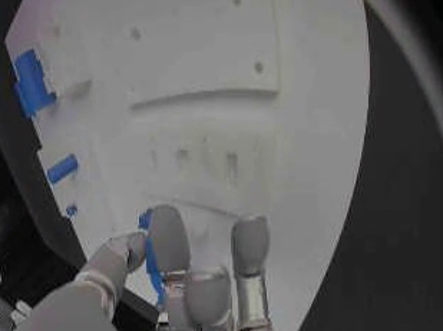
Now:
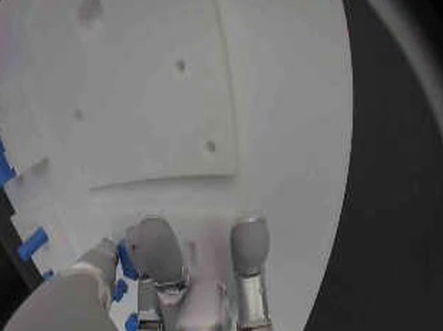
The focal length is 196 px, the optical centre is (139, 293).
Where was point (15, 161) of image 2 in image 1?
[56, 84]
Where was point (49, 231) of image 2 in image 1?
[80, 158]
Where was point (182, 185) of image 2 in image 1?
[228, 103]
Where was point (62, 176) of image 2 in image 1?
[104, 98]
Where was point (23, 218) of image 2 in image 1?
[53, 148]
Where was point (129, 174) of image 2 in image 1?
[179, 88]
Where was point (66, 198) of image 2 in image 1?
[105, 121]
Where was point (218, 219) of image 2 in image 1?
[260, 133]
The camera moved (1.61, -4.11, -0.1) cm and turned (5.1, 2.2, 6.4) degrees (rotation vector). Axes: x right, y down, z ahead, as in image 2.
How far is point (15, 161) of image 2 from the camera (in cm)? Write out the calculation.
Same point in image 1: (56, 84)
Lens distortion: too large to triangulate
Depth ≈ 15.9 cm
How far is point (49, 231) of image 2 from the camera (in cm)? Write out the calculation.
Same point in image 1: (80, 158)
Lens distortion: too large to triangulate
Depth ≈ 20.5 cm
